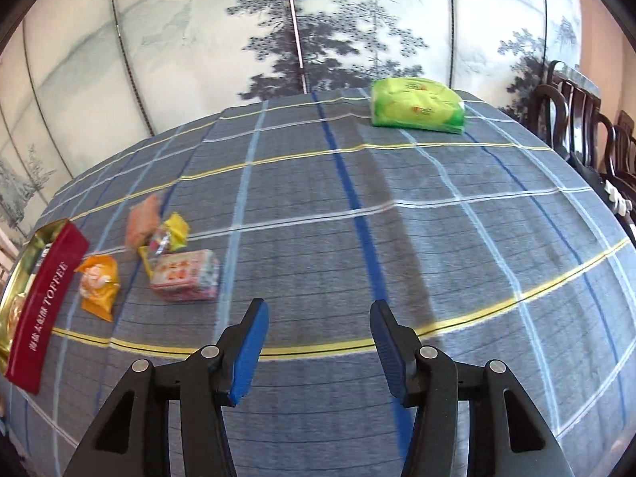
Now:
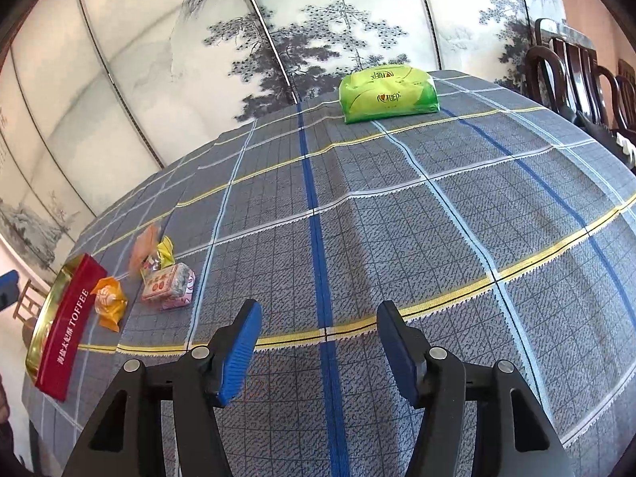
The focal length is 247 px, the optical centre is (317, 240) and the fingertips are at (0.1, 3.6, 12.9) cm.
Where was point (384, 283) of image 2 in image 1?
[438, 294]
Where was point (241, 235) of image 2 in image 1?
[273, 225]
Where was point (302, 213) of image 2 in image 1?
[345, 211]
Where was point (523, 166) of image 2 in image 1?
[536, 203]
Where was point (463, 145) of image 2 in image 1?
[487, 173]
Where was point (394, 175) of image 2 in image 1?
[431, 190]
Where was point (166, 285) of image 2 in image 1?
[189, 275]
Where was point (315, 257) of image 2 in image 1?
[368, 261]
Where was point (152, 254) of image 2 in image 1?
[159, 232]
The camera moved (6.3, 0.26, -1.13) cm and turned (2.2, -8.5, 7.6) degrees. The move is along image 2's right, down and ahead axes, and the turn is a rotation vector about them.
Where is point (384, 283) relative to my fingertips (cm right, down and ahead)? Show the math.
Match in image 1: (438, 294)
Lens distortion: too large to triangulate
Estimated depth ≈ 14.0 cm
Right of the camera = (x - centre x) × depth / focal length = (384 - 317) × 14.0 / 247 = 3.8 cm
Down from the camera = (y - centre y) × depth / focal length = (283 - 240) × 14.0 / 247 = 2.4 cm
From the fingertips = (right, down, depth) - fingertips = (3.8, 2.4, 14.0) - (0.1, 3.6, 12.9) = (3.7, -1.2, 1.1) cm
Between the fingers? maybe
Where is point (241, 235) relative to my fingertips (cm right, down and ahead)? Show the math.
Match in image 1: (273, 225)
Lens distortion: small
Corrected for the turn = (273, 225) rotated by (-2.2, 8.5, -7.6) degrees = (309, 238)
Parallax in x = 309 - 241 = 68 px
Pixels from centre = 309 - 317 = -8 px
Depth = (focal length × move right - pixels from centre × move ahead) / parallax = (247 × 6.3 - (-8) × (-1.13)) / 68 = (1556.1 - 9.04) / 68 = 1547.06 / 68 = 22.8 cm
Right of the camera ≈ -7.3 cm
Down from the camera ≈ -0.4 cm
From the fingertips = (right, down, depth) - fingertips = (-7.3, -0.4, 22.8) - (0.1, 3.6, 12.9) = (-7.4, -4.0, 9.9) cm
Between the fingers? no
